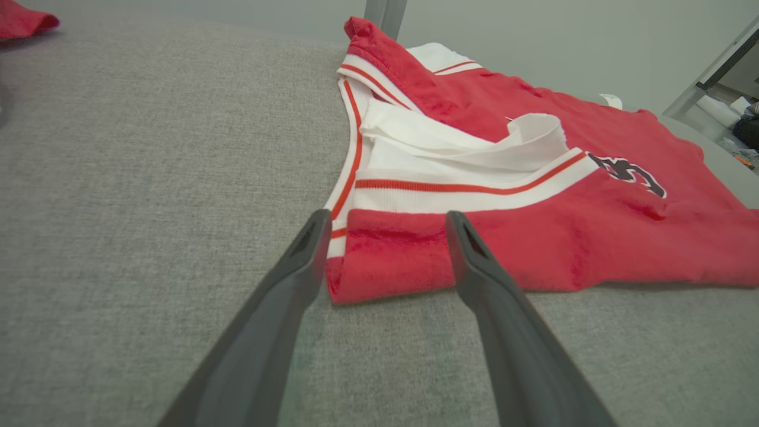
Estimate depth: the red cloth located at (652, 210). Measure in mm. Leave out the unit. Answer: 185
